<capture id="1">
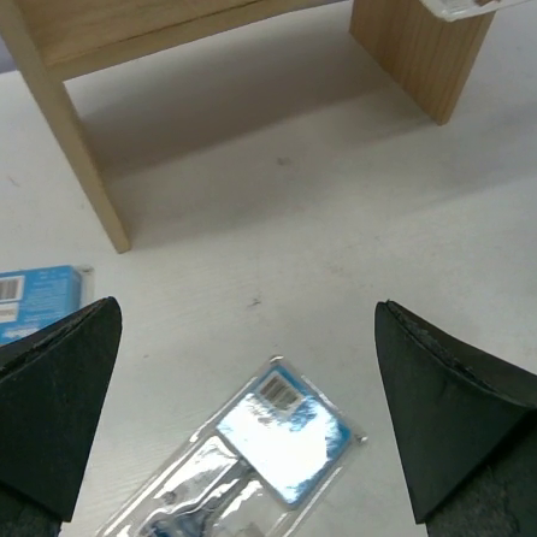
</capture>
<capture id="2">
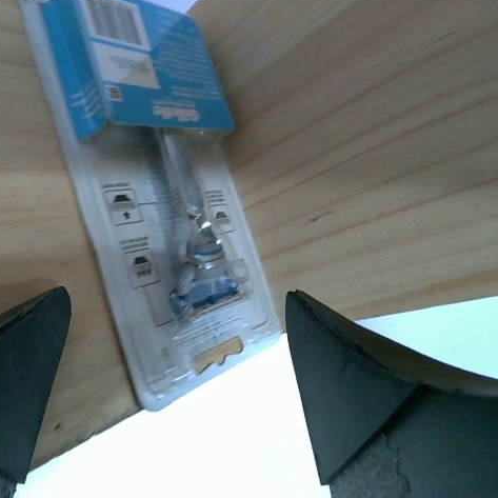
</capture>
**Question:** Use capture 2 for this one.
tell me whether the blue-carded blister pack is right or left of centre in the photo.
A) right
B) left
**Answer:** B

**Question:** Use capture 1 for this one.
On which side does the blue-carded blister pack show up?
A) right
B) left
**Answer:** B

